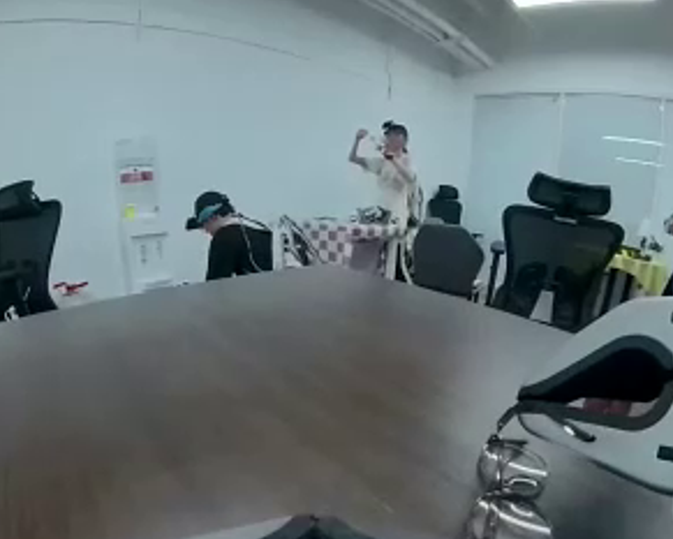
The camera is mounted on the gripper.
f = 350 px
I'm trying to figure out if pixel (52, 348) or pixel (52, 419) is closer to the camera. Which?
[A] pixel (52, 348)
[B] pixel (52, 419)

B

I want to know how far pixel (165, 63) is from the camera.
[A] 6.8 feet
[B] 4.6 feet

A

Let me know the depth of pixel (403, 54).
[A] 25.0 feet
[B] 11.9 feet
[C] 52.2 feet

B

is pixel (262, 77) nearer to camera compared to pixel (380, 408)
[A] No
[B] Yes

A

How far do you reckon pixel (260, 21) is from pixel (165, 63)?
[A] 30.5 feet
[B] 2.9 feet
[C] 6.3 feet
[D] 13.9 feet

B

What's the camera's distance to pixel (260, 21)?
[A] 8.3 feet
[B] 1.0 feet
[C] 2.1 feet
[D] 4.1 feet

A

